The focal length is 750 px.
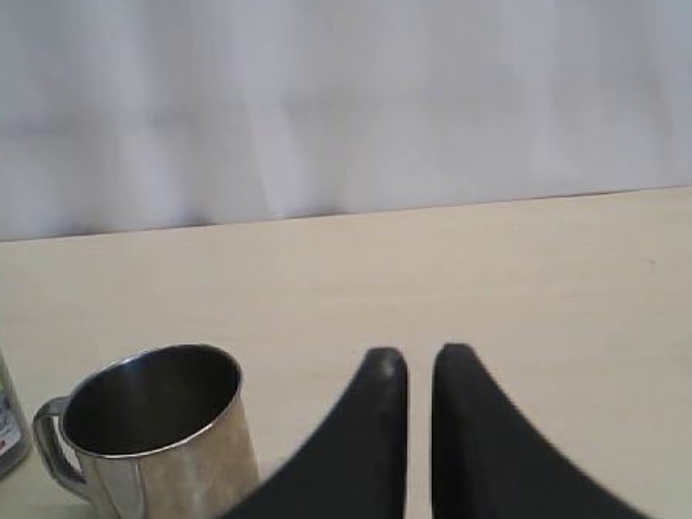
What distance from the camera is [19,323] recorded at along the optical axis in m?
0.609

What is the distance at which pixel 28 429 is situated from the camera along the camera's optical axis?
0.468 metres

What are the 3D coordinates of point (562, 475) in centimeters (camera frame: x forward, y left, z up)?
(7.7, -2.2, -2.2)

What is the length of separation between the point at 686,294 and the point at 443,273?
18.0cm

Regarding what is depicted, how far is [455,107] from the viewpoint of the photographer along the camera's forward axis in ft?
2.160

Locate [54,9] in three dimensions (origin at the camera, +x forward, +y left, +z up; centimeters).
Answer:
(64.8, 24.4, 21.0)

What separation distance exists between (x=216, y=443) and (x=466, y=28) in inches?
16.63

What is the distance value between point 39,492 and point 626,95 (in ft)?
1.763

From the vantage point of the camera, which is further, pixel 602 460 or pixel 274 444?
pixel 274 444

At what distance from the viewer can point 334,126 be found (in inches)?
26.69

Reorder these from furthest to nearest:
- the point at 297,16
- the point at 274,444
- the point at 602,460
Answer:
the point at 297,16 > the point at 274,444 > the point at 602,460

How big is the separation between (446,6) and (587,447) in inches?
14.93

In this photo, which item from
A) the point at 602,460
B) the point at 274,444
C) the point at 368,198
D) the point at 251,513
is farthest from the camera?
the point at 368,198

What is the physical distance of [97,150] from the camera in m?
0.712

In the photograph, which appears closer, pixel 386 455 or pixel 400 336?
pixel 386 455

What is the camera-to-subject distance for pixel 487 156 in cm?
67.8

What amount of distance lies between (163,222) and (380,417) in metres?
0.680

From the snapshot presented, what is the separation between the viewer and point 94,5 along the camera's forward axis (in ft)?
2.109

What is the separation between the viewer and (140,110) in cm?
68.8

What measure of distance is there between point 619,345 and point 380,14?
0.332 meters

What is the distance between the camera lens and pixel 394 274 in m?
0.604

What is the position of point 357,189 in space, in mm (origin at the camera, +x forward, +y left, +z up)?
(707, -11, 66)
